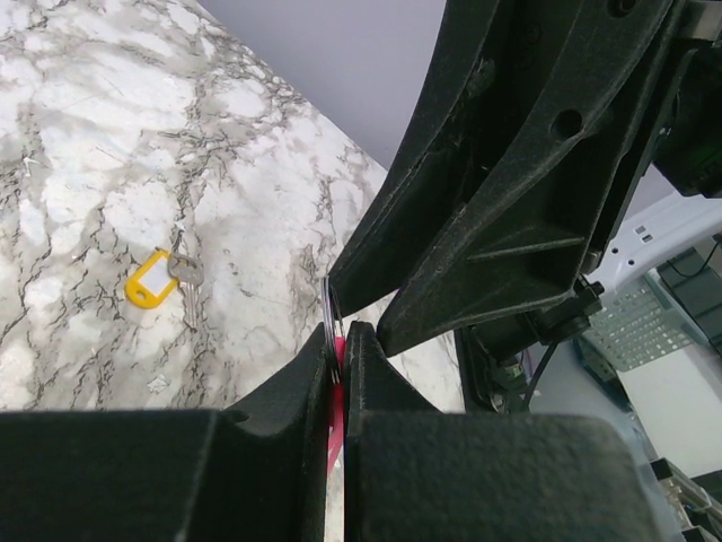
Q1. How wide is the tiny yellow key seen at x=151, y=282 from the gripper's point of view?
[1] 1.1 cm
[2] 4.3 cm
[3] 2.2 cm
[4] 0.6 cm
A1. 3

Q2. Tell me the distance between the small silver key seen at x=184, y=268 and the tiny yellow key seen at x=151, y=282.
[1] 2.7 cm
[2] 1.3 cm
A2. 1

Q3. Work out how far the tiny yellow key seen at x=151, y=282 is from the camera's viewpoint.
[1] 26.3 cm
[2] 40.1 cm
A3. 1

